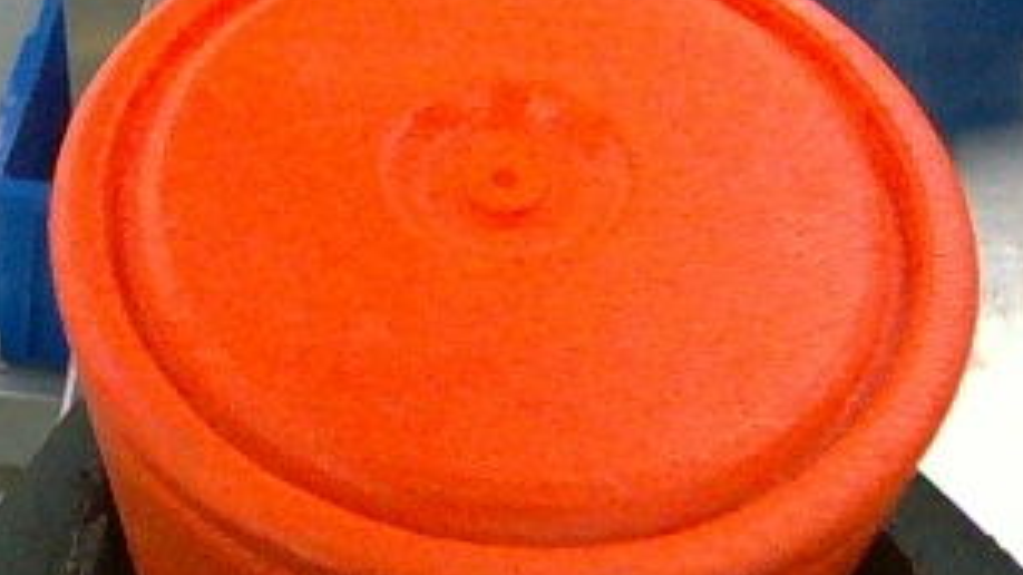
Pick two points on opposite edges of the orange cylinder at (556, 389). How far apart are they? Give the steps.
Actual size ≈ 4.5 cm
Opposite edges: (125, 510), (975, 273)
Apparent size = √((975 - 125)² + (510 - 273)²) = 882 px
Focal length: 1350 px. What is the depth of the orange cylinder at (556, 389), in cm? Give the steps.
Depth = focal length · actual size / apparent size = 1350 · 4.5 / 882 = 6.9 cm
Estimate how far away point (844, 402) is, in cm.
6.4
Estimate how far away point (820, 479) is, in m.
0.06
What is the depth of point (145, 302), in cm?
6.6
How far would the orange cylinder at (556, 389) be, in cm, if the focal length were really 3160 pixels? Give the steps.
Depth = focal length · actual size / apparent size = 3160 · 4.5 / 882 = 16.1 cm
